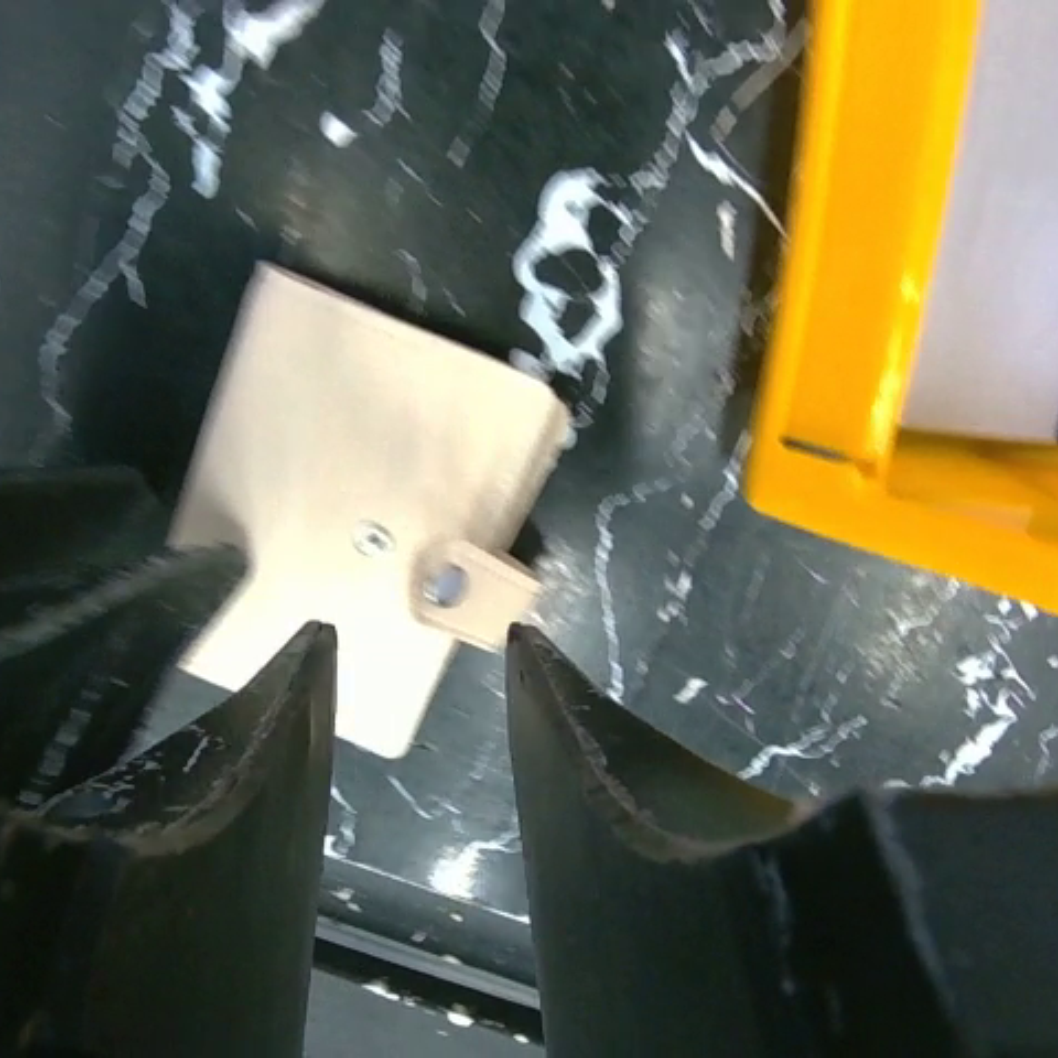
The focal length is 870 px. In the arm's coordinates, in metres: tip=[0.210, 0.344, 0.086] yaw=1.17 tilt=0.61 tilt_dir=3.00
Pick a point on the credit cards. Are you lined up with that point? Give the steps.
Credit cards: pixel (1023, 221)
Where the gripper would land if lowered vertically: (465, 565)
Gap right in the image ≈ 0.110 m
Gap up in the image ≈ 0.073 m
Image right, in the arm's axes = (cos(yaw), sin(yaw)) = (cos(1.17), sin(1.17)) = (0.390, 0.921)
Image up, in the arm's axes = (-sin(yaw), cos(yaw)) = (-0.921, 0.390)
Move = gap right × image right + gap up × image up = 0.110 × (0.390, 0.921) + 0.073 × (-0.921, 0.390) = (-0.024, 0.130) m
Target = tip + move = (0.210, 0.344) + (-0.024, 0.130) = (0.186, 0.474) m
Length of the move = √((-0.024)² + 0.130²) = 0.132 m
Lined up (within 0.02 m)? 0.132 ≥ 0.02, so no
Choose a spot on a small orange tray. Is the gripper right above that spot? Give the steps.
Small orange tray: pixel (843, 329)
Where the gripper would land if lowered vertically: (465, 565)
Gap right in the image ≈ 0.072 m
Gap up in the image ≈ 0.052 m
Image right, in the arm's axes = (cos(yaw), sin(yaw)) = (cos(1.17), sin(1.17)) = (0.390, 0.921)
Image up, in the arm's axes = (-sin(yaw), cos(yaw)) = (-0.921, 0.390)
Move = gap right × image right + gap up × image up = 0.072 × (0.390, 0.921) + 0.052 × (-0.921, 0.390) = (-0.020, 0.087) m
Target = tip + move = (0.210, 0.344) + (-0.020, 0.087) = (0.190, 0.431) m
Length of the move = √((-0.020)² + 0.087²) = 0.089 m
Lined up (within 0.02 m)? 0.089 ≥ 0.02, so no
